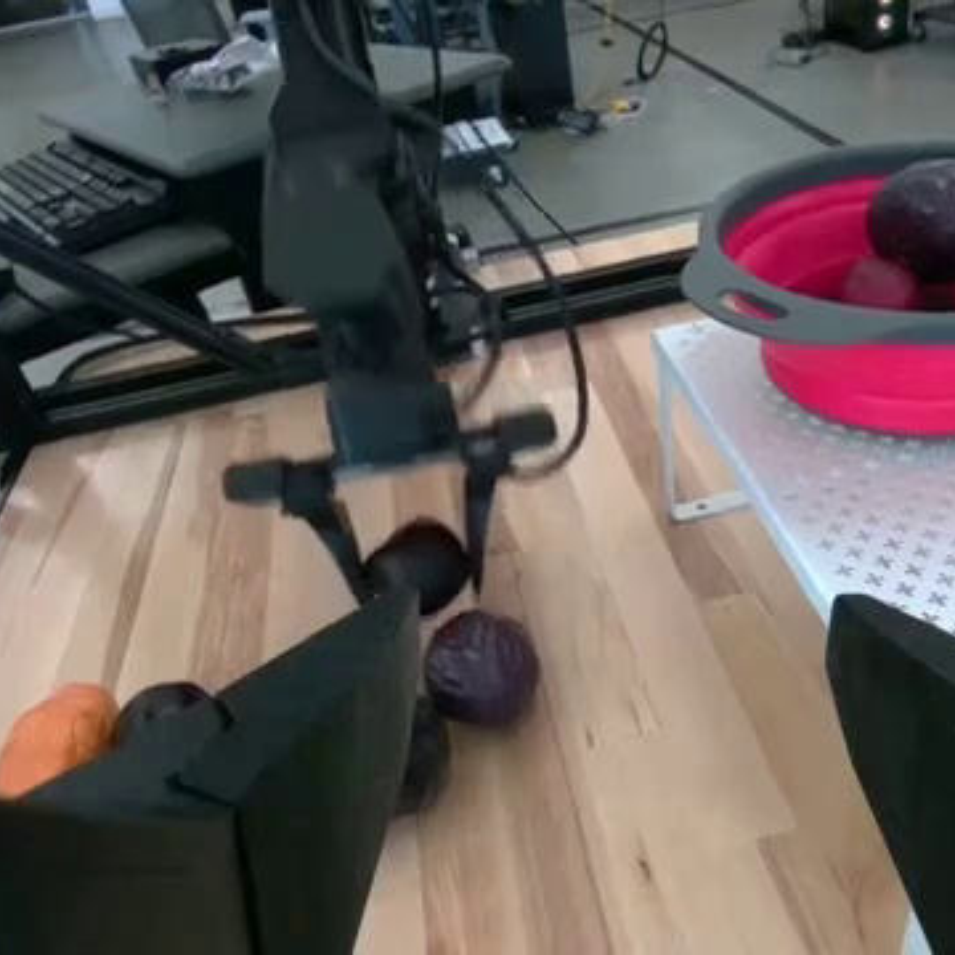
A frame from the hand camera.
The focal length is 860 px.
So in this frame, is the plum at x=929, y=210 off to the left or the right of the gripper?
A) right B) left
A
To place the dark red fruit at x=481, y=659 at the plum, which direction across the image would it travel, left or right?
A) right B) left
A
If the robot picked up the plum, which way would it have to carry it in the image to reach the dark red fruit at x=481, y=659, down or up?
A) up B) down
B
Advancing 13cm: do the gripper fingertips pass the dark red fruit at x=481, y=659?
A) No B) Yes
A
